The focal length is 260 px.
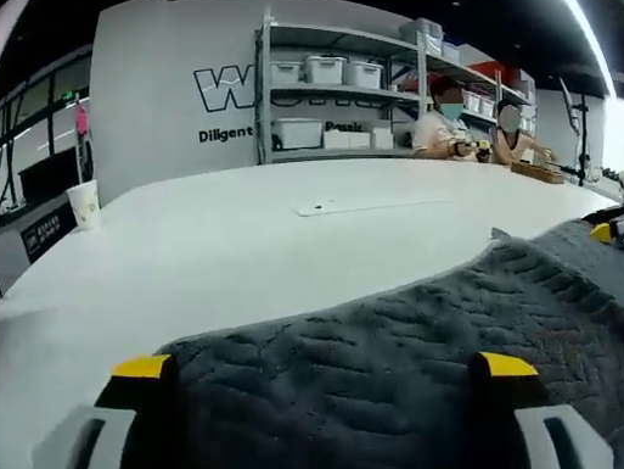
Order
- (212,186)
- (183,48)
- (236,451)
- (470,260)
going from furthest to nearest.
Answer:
(183,48) → (212,186) → (470,260) → (236,451)

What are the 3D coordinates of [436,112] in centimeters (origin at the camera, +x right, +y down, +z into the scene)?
(83.6, -84.2, 146.9)

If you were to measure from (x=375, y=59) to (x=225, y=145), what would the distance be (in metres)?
1.99

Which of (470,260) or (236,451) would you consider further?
(470,260)

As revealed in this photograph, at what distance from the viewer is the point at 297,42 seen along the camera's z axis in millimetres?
1965

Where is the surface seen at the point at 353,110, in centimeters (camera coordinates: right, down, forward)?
(45.2, -140.1, 263.3)

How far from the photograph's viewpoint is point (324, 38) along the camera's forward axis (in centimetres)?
189.0

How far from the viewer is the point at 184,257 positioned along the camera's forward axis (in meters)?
0.23

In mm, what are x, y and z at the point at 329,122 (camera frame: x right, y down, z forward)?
(175, -1213, 2598)

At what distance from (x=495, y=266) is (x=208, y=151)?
8.346 ft

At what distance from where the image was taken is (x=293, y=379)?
0.10m

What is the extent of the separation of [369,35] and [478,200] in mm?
2259

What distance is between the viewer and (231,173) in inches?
28.45

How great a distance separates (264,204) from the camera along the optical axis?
38.8 cm

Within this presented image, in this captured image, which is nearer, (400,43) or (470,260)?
(470,260)

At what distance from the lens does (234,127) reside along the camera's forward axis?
228.9cm

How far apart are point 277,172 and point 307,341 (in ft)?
2.00

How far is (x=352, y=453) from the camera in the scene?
6.6cm

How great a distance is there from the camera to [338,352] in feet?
0.38

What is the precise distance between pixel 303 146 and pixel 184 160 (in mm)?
1159

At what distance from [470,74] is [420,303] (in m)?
3.66

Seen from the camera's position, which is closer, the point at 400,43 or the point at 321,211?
the point at 321,211

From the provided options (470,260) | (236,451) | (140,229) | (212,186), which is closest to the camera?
(236,451)
